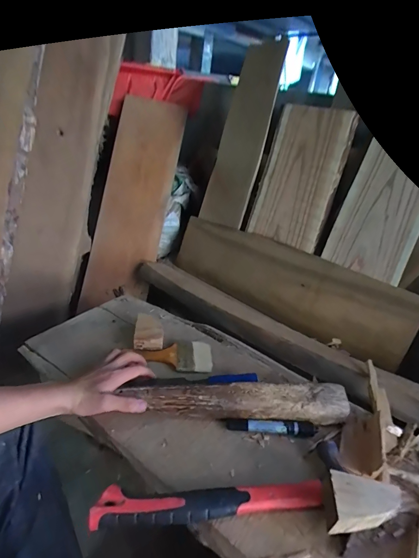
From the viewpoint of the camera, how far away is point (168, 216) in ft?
3.778

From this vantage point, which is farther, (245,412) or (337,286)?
(337,286)

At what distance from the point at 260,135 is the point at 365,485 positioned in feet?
2.930

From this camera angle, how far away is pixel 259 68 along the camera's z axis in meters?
0.949

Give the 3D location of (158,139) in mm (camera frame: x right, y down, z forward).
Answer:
(-180, -494, 1179)

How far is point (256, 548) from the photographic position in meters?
0.387

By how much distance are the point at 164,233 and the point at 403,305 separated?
773mm

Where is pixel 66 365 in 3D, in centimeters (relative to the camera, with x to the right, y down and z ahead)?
(-28.6, 17.4, 66.8)

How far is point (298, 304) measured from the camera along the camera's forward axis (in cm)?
89.1

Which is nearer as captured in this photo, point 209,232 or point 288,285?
point 288,285

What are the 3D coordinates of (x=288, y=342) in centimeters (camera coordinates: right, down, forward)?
(17.3, 13.9, 72.9)

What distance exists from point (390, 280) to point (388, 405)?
0.318m

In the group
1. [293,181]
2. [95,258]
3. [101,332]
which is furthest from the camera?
[95,258]

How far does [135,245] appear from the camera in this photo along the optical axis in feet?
3.623

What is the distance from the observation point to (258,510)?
1.358ft

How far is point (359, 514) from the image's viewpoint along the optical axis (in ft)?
1.212

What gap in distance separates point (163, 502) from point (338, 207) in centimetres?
76.3

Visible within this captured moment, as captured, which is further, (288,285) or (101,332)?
(288,285)

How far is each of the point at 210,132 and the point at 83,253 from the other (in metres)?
0.670

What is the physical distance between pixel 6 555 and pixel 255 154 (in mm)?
999

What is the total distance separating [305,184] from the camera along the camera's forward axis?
92.2 centimetres

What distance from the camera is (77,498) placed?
72.3 cm

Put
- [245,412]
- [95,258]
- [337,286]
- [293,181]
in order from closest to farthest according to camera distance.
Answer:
[245,412] → [337,286] → [293,181] → [95,258]
